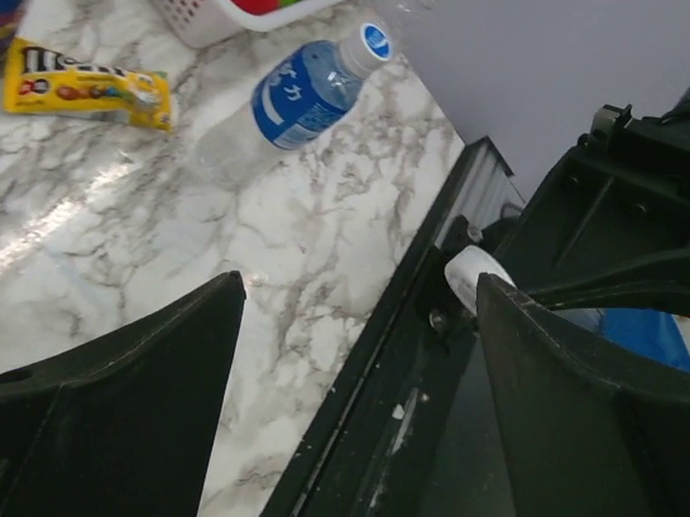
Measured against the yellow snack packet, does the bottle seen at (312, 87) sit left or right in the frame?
Right

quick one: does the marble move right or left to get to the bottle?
Right

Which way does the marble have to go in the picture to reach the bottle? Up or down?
Up

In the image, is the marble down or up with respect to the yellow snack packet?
Down

